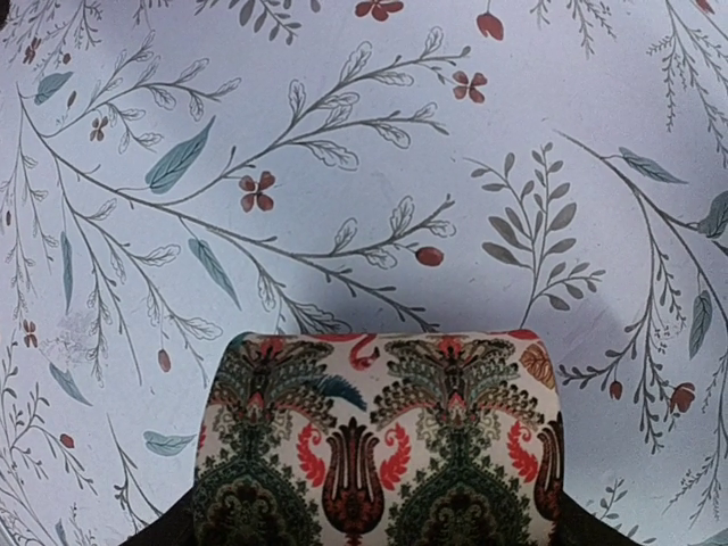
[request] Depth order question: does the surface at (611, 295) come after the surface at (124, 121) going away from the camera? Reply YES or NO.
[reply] NO
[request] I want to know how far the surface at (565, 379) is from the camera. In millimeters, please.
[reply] 105 millimetres
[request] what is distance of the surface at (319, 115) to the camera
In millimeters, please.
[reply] 117 millimetres
